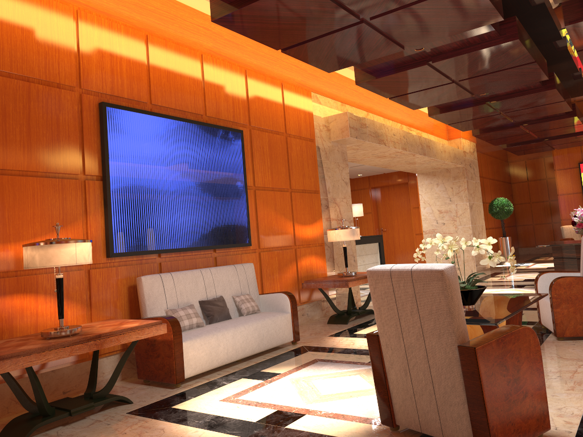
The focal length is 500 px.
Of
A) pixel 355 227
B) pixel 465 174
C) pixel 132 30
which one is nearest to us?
pixel 132 30

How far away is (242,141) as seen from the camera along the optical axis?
6.29 metres

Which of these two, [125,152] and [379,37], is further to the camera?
[379,37]

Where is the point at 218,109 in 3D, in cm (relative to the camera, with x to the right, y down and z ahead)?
(-88, -107, 609)

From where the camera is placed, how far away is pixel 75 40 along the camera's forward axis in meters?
4.64

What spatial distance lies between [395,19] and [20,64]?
11.4 ft

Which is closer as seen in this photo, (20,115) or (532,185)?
(20,115)

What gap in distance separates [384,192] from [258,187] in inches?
403

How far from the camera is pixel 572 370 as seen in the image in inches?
150

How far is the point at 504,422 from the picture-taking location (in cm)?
242

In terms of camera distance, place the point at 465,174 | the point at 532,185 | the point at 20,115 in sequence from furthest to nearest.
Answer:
the point at 532,185, the point at 465,174, the point at 20,115

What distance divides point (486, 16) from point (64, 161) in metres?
4.36

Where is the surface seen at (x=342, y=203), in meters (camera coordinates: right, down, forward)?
(0.85, 0.08, 8.37)

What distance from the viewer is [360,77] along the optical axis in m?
7.11

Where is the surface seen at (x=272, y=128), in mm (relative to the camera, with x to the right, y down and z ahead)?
(-262, -956, 6938)

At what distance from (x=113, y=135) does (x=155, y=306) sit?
165 cm

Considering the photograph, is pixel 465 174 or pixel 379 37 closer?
pixel 379 37

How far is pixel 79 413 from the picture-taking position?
11.5ft

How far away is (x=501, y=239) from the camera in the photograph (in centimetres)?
1458

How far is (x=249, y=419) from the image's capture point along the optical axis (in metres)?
3.32

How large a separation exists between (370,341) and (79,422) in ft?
7.12

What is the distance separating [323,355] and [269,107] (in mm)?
3467

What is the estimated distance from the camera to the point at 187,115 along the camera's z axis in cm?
568
